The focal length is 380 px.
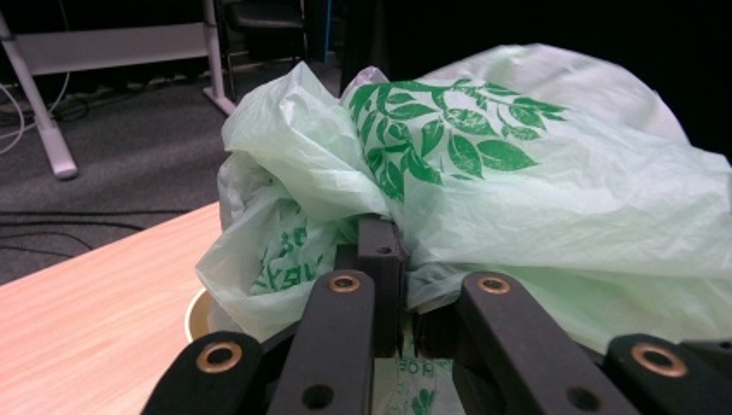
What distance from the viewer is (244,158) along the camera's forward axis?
0.13 metres

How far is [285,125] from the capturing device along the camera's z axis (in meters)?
0.11

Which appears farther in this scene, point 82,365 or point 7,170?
point 7,170

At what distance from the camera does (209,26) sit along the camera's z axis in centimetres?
174.3

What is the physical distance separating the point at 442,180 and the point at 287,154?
0.04 m

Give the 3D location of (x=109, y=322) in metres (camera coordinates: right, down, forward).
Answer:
(-0.225, 0.100, 0.326)

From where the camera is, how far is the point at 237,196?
0.430ft

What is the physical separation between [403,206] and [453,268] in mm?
21

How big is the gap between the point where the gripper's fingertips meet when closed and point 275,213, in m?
0.04

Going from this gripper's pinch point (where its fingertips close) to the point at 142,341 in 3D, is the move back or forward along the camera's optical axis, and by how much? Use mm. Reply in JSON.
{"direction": "forward", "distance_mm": 203}

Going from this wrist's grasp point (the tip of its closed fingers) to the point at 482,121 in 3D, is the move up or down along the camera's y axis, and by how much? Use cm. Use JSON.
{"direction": "up", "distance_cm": 3.2}

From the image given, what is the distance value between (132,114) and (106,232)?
32.92 inches

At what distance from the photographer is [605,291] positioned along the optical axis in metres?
0.09

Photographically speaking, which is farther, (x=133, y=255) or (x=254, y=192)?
(x=133, y=255)

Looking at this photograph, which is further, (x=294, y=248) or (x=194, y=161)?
(x=194, y=161)

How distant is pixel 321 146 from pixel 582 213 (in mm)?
72

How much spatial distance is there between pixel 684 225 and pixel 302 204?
96 millimetres

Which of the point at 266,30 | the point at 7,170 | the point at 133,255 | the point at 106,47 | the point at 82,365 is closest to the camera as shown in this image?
the point at 82,365

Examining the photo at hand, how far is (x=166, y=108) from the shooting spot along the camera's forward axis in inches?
74.88

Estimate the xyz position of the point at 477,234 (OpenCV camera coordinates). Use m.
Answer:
(0.026, 0.006, 0.088)

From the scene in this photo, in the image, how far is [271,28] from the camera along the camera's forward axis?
1.93 meters

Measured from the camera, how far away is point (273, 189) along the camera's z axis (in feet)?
0.41

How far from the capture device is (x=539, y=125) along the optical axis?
0.10 m

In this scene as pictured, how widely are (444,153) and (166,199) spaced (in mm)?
1492

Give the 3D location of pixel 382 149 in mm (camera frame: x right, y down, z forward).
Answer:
(5, -17, 111)

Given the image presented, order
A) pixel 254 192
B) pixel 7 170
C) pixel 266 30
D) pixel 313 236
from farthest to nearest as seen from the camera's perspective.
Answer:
1. pixel 266 30
2. pixel 7 170
3. pixel 254 192
4. pixel 313 236

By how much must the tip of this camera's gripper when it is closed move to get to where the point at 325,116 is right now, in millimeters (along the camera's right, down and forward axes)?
(-22, -37, 6)
